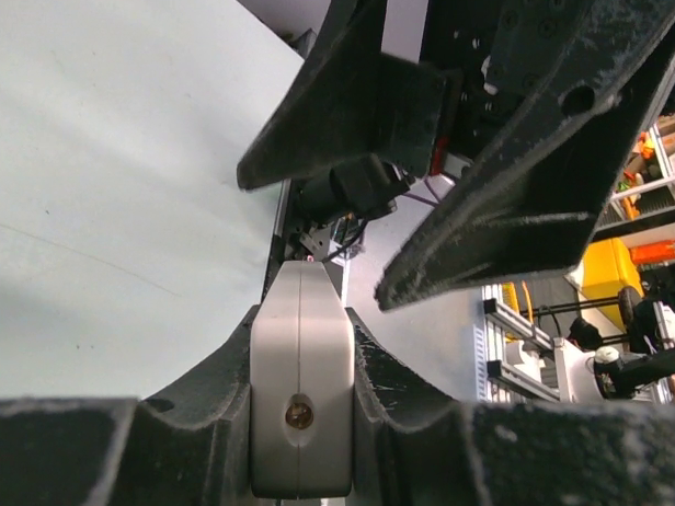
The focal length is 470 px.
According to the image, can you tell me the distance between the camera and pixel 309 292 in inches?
4.62

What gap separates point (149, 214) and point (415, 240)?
37.1 cm

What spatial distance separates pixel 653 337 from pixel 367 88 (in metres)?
2.396

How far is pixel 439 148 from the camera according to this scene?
218 millimetres

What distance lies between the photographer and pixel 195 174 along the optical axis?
50.5cm

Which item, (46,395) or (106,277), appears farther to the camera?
(106,277)

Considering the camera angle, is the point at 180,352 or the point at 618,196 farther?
the point at 618,196

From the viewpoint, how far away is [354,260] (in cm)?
66.2

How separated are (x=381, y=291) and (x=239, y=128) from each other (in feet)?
1.571

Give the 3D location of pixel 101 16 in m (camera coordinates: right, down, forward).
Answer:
(-0.244, -0.244, 0.471)

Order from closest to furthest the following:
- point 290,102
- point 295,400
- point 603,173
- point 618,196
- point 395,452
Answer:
point 395,452 → point 295,400 → point 603,173 → point 290,102 → point 618,196

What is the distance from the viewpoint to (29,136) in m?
0.385

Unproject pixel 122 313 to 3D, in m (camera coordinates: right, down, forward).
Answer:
(-0.190, 0.054, 0.403)

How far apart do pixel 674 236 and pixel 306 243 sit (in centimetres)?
416.6

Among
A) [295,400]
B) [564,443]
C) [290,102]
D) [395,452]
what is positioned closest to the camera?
[564,443]

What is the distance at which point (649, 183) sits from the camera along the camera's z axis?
3650mm

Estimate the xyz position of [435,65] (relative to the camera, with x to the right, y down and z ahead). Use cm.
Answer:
(4.3, -8.3, 21.1)

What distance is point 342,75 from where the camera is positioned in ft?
0.687

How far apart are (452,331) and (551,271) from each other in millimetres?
659

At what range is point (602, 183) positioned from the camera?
15.6 cm

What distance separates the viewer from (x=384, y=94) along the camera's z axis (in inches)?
8.93

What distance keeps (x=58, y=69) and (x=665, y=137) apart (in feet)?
14.097

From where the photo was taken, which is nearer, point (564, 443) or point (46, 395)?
point (564, 443)
